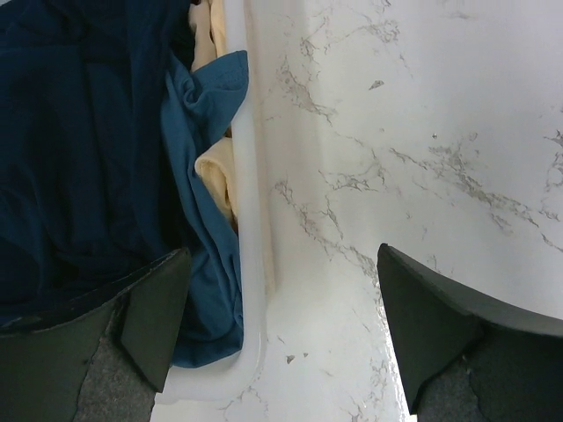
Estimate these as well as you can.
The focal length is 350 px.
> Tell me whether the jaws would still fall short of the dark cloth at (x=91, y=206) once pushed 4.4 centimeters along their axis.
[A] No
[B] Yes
[B] Yes
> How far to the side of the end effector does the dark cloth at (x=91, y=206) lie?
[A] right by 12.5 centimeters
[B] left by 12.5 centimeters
[B] left by 12.5 centimeters
